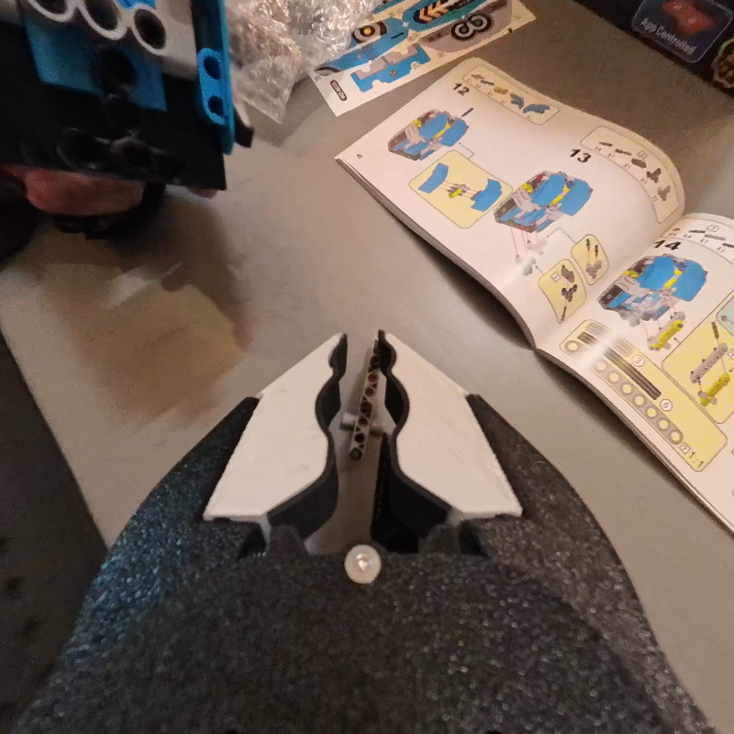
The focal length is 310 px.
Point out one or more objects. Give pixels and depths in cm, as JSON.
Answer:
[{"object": "open instruction booklet", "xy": [536, 238], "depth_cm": 17.3}, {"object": "grey table", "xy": [297, 254], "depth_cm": 20.1}, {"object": "sticker sheet", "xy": [417, 44], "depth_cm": 23.2}]

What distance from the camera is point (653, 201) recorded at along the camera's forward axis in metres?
0.18

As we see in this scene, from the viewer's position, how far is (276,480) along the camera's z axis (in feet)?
0.23

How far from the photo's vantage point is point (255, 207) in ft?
0.69

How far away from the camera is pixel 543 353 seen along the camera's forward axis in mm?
175

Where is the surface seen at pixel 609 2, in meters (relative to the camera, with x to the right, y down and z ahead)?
(0.171, -0.257, 0.217)

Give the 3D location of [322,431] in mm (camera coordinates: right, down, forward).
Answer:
(-12, 17, 83)

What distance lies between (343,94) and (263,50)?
5.8 centimetres

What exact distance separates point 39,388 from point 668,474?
363mm

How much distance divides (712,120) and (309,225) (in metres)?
0.28

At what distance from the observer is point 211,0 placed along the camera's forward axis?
7.3 centimetres

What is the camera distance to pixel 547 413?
0.561 ft

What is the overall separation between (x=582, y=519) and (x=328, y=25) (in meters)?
0.30

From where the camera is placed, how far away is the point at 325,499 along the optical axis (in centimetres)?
7.3

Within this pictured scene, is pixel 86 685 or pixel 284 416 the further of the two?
pixel 284 416

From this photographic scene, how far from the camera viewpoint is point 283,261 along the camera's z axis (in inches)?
7.88

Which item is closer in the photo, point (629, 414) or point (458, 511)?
point (458, 511)
